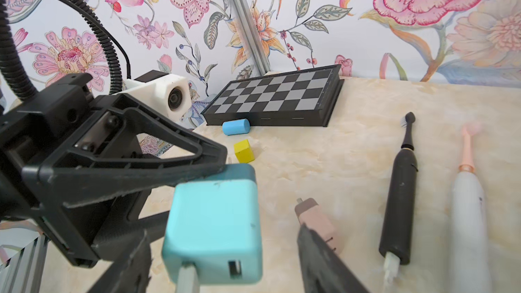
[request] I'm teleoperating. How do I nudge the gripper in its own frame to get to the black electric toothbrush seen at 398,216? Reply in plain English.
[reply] The TCP reaches the black electric toothbrush seen at 398,216 after a tool-frame translation of 17.6 cm to the right, 10.7 cm down and 10.9 cm forward.
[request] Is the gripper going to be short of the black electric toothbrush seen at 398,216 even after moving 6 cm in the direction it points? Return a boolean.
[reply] true
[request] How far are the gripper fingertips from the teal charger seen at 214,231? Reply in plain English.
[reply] The distance from the fingertips to the teal charger seen at 214,231 is 0.9 cm.
